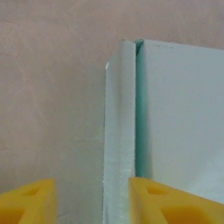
- Work out how the tool tip must move in its own frame to touch the box at <215, 134>.
- 56 millimeters right; 7 millimeters up; 26 millimeters forward
